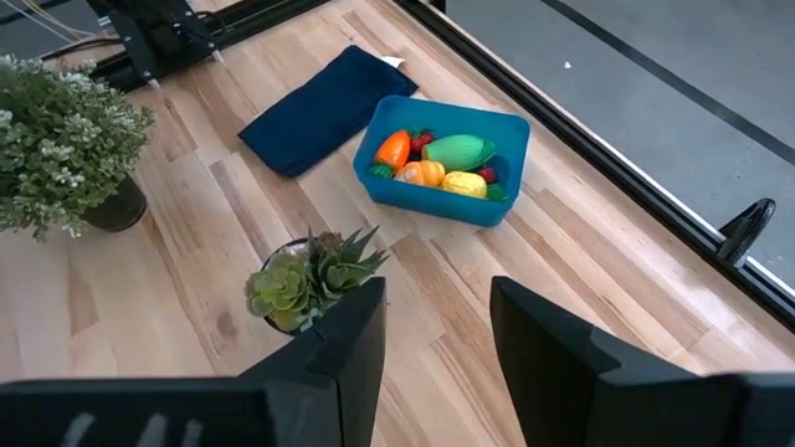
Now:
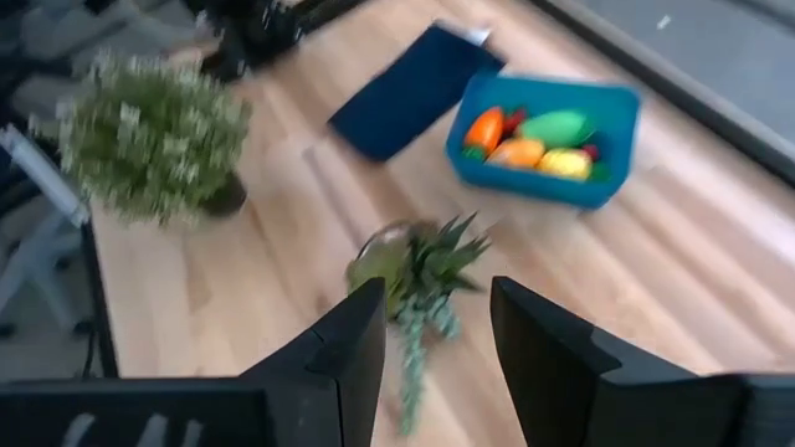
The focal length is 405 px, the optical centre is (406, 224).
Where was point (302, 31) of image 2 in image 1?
[217, 45]
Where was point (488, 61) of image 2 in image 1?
[400, 85]
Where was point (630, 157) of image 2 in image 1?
[522, 179]
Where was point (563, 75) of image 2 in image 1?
[467, 102]
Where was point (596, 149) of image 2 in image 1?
[493, 172]
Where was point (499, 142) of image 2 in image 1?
[406, 162]
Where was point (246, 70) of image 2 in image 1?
[151, 79]
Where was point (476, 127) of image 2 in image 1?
[385, 146]
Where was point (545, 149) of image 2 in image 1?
[447, 171]
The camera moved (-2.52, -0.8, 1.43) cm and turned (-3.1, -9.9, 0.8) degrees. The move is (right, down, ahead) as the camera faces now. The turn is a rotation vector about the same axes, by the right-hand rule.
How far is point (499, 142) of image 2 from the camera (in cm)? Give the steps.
Match in image 1: (406, 162)
Lens distortion: small
Without the rotation = (406, 162) rotated by (3.1, 9.9, -0.8) degrees = (476, 138)
Shift in x = 476 - 499 = -23 px
Pixels from centre = 476 - 406 = 70 px
Depth = (focal length * move right - pixels from centre * move ahead) / shift = (405 * (-2.52) - 70 * 1.43) / (-23) = (-1020.6 - 100.1) / (-23) = -1120.7 / (-23) = 48.7 cm
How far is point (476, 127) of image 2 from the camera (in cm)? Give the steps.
Match in image 1: (385, 146)
Lens distortion: small
Without the rotation = (385, 146) rotated by (3.1, 9.9, -0.8) degrees = (454, 122)
Shift in x = 454 - 476 = -22 px
Pixels from centre = 454 - 406 = 48 px
Depth = (focal length * move right - pixels from centre * move ahead) / shift = (405 * (-2.52) - 48 * 1.43) / (-22) = (-1020.6 - 68.64) / (-22) = -1089.24 / (-22) = 49.5 cm
